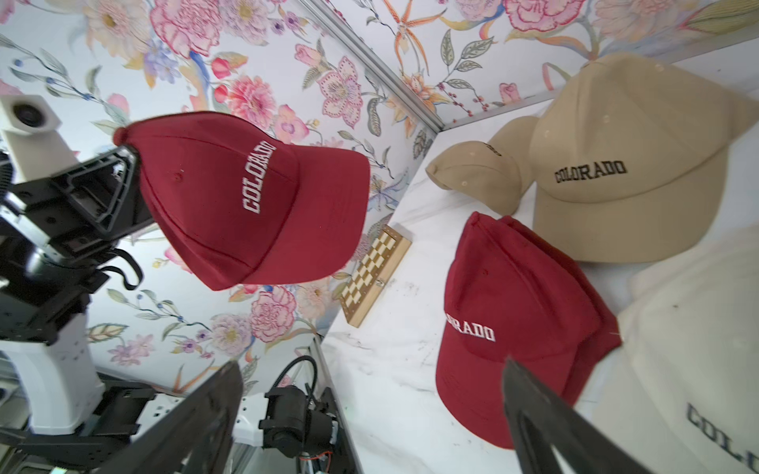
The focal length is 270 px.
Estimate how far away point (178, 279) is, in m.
0.687
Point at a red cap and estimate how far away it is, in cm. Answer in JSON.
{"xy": [520, 308], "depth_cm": 26.8}
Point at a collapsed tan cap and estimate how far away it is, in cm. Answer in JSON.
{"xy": [486, 170], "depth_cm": 43.4}
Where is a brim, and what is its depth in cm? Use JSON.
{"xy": [644, 228], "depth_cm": 27.9}
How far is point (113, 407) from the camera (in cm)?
40.9
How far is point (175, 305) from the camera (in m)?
0.691
